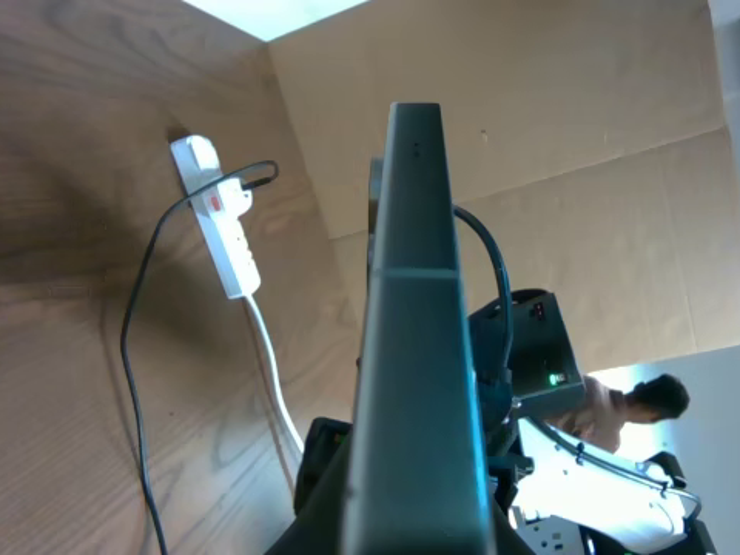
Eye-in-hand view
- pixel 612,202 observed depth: 87.6cm
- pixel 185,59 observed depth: 69.9cm
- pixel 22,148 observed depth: 42.5cm
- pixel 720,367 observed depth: 337.6cm
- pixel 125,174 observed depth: 53.1cm
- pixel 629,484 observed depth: 37.4cm
